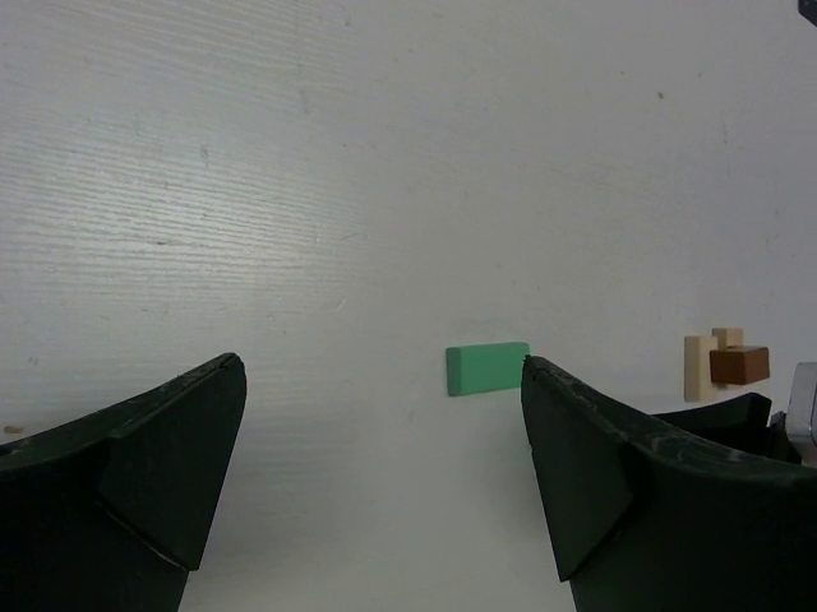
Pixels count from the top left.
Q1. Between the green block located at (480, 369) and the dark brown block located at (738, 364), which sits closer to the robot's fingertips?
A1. the green block

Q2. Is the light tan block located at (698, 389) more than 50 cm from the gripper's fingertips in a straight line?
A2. no

